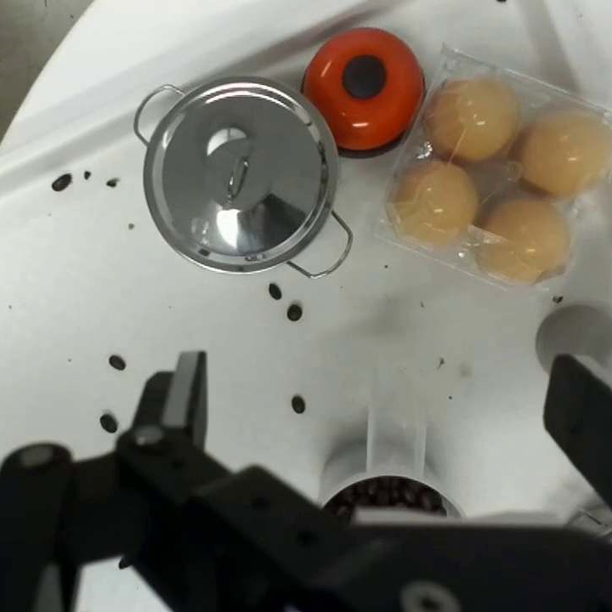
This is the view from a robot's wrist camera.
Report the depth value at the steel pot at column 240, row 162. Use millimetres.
About 312 millimetres.
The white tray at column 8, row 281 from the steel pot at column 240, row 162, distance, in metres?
About 0.187 metres.
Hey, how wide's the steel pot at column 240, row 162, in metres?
About 0.098 metres.
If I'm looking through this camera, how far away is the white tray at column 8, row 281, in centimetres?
About 40.4 centimetres.
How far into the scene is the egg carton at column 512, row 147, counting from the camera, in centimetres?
About 32.2 centimetres.
